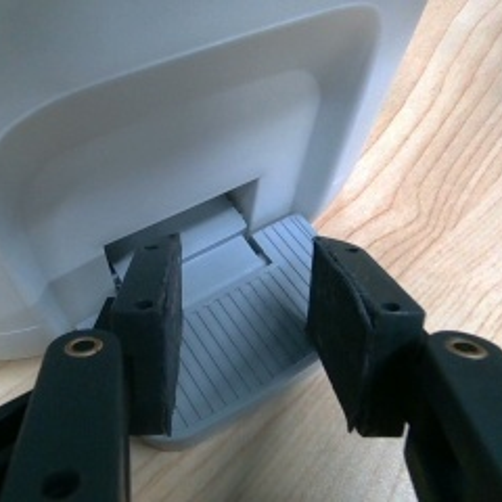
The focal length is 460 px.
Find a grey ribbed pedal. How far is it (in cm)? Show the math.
Location: (247, 350)
Edges: (197, 302), (284, 387)
Span in the image = √((284 − 197)² + (387 − 302)²) = 122 px
Real span ≈ 2.6 cm
Distance = focal length × real span ÷ span in the image = 460 × 2.6 ÷ 122 = 9.8 cm
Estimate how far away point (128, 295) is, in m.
0.076
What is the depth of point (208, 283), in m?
0.105
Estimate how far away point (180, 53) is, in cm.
6.3
